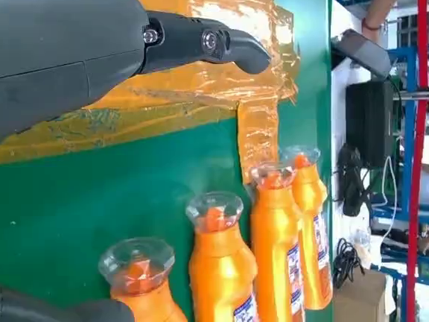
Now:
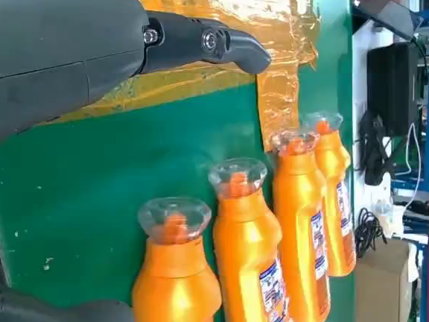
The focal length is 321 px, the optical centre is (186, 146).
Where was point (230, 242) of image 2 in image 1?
[205, 277]
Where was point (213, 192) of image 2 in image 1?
[190, 226]
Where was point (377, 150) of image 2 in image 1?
[354, 181]
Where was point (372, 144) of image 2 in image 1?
[350, 176]
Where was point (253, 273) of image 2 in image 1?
[228, 309]
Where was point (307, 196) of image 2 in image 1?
[284, 230]
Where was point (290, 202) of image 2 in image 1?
[266, 236]
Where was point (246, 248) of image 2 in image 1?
[221, 283]
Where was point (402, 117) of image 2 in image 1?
[378, 150]
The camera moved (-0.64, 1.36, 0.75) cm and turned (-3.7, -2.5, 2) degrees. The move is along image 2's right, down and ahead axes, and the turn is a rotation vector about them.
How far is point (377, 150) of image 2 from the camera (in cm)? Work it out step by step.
Same point in image 1: (354, 181)
Lens distortion: small
With the camera's turn undone = (354, 181) rotated by (3.7, 2.5, -2) degrees = (372, 155)
Disparity in x = 372 - 377 = -5 px, too small to triangulate
Estimated depth ~ 80.3 cm
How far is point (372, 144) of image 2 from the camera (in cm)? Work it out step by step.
Same point in image 1: (350, 176)
Lens distortion: small
With the camera's turn undone = (350, 176) rotated by (3.7, 2.5, -2) degrees = (368, 150)
Disparity in y = 150 - 144 = 6 px, too small to triangulate
Estimated depth ~ 80.5 cm
